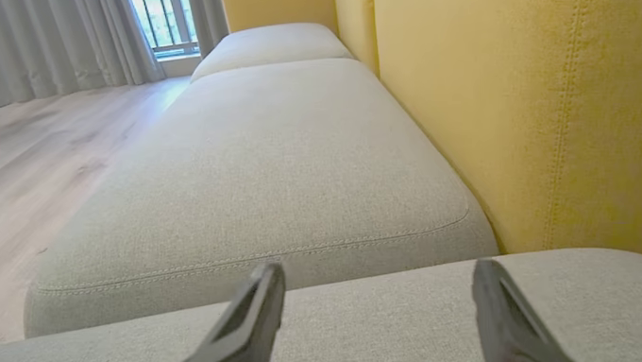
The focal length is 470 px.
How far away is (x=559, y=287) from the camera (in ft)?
1.11

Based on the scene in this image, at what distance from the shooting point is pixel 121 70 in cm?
354.8

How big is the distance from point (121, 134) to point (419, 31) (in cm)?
185.6

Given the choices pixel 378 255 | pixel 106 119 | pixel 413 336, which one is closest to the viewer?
pixel 413 336

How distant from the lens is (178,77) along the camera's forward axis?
11.785ft

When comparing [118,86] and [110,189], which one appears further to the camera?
[118,86]

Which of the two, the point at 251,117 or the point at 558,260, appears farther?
the point at 251,117

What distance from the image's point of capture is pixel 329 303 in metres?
0.36

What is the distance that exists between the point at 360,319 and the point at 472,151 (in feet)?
1.24

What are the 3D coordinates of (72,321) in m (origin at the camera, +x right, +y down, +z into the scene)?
(-0.265, 0.151, 0.509)

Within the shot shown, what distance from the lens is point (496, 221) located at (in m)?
0.56

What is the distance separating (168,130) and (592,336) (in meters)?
0.82

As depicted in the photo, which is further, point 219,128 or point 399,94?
point 399,94

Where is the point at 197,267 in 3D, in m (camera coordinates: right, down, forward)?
(-0.133, 0.095, 0.516)

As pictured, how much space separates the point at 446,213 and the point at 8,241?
4.591 ft

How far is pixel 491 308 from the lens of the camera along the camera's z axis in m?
0.09

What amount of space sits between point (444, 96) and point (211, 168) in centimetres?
37.7

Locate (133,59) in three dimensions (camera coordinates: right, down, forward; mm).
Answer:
(-1291, -834, 3509)

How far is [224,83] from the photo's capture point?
1.25 meters

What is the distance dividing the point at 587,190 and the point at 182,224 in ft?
1.48

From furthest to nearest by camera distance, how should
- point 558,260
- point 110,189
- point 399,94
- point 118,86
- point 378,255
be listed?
point 118,86 > point 399,94 > point 110,189 > point 378,255 > point 558,260

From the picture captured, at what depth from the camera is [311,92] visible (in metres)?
1.05

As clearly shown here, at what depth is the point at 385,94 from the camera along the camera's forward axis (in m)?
1.03
